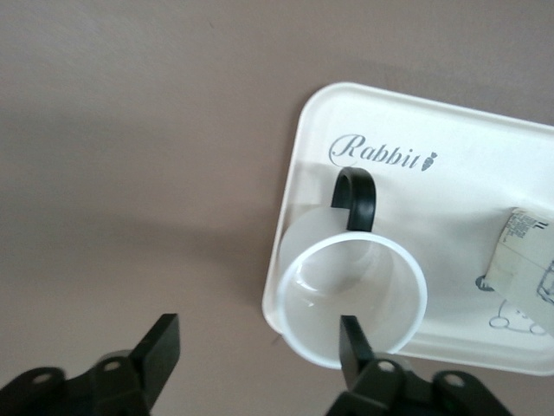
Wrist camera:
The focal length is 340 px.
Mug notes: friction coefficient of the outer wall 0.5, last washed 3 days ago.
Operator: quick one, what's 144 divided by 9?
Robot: 16
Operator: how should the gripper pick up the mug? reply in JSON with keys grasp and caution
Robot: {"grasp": "pinch the rim or the handle", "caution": "grip gently and keep it upright"}
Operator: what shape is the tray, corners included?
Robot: Rectangle with rounded corners
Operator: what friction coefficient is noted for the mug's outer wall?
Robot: 0.5
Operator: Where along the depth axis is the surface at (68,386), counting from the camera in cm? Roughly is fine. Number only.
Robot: 11
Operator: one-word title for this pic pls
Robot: Mug
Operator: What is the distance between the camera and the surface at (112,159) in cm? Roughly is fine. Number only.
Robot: 27
